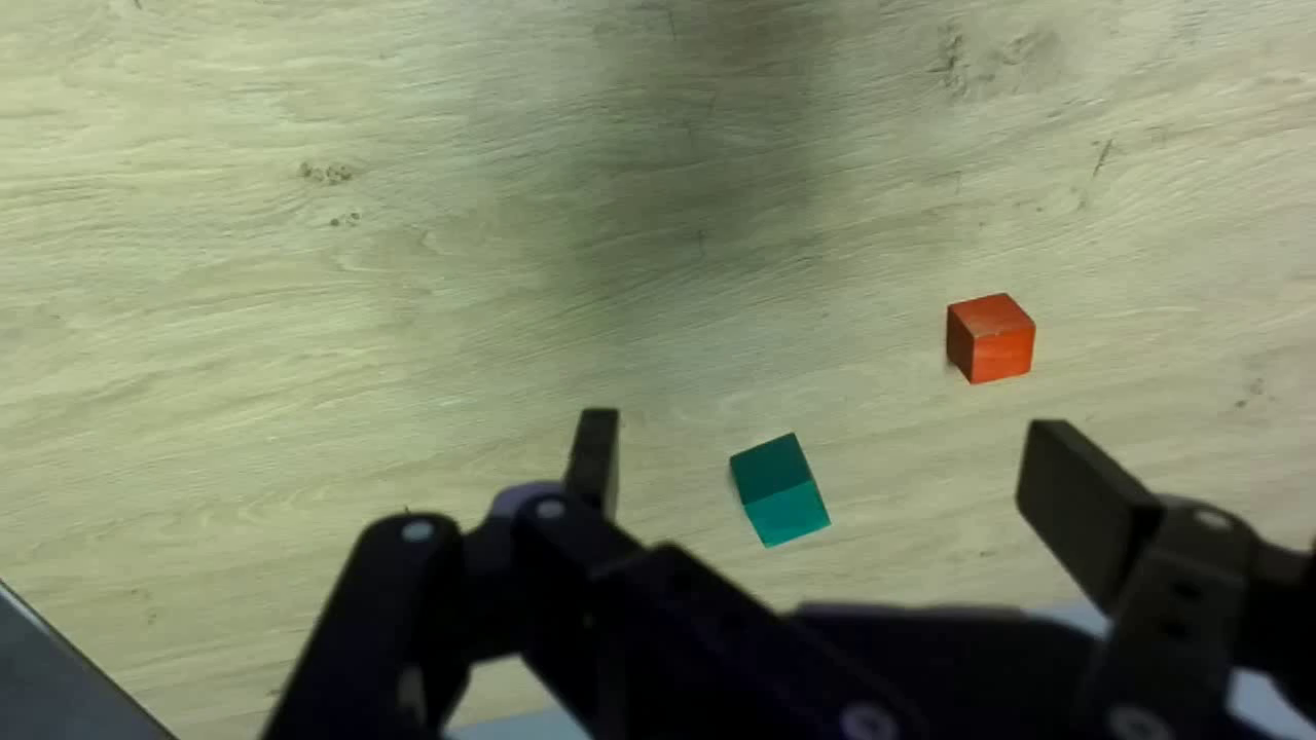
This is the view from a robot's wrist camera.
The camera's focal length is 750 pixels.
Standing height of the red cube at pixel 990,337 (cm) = 4.2
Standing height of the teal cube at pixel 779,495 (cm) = 5.2
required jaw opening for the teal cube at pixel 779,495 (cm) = 4.9
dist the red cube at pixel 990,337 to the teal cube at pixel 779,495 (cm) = 16.6
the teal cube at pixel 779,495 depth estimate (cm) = 50.7
